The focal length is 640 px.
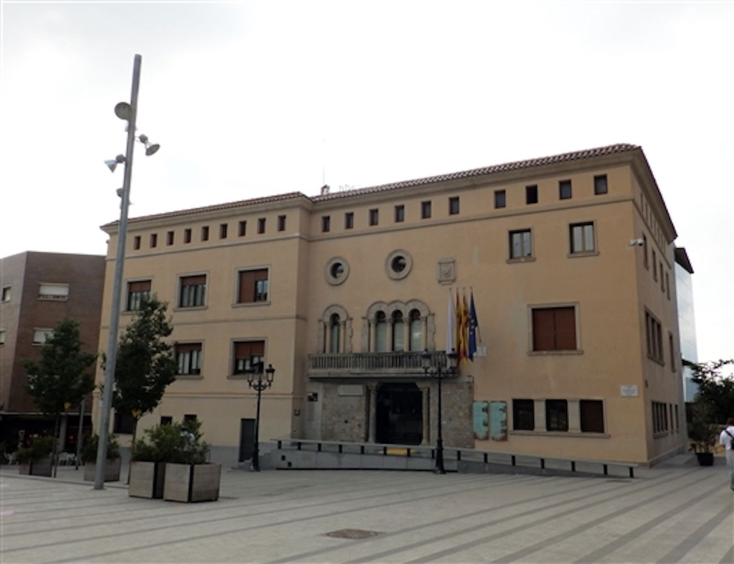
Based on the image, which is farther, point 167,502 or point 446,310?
point 446,310

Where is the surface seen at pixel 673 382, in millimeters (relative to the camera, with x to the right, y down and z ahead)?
(16111, 5291, 33438)

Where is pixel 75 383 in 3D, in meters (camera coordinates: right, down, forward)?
(-12.13, 4.21, 26.44)

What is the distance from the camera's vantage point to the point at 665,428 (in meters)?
28.7

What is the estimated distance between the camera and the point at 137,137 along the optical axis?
17.1 meters

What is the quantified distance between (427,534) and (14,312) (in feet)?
125

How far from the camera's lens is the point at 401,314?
94.2 ft

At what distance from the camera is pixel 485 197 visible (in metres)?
27.4

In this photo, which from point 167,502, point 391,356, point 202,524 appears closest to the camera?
point 202,524

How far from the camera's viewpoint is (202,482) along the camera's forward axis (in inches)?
547

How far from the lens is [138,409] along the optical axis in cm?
2417

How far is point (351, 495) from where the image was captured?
15.9 m

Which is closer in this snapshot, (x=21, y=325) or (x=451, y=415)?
(x=451, y=415)

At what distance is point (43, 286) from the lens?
1615 inches

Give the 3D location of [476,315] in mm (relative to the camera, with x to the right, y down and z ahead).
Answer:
(4514, 1388, 26312)

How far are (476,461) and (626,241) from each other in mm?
9998

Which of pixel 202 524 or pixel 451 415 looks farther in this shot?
pixel 451 415

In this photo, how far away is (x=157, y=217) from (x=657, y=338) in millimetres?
26345

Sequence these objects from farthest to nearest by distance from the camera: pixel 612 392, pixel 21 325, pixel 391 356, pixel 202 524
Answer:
pixel 21 325
pixel 391 356
pixel 612 392
pixel 202 524

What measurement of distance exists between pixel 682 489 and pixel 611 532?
8.29 m

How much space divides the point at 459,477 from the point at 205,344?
16.6 metres

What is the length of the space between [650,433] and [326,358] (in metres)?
13.9

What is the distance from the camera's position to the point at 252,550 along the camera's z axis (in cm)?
868
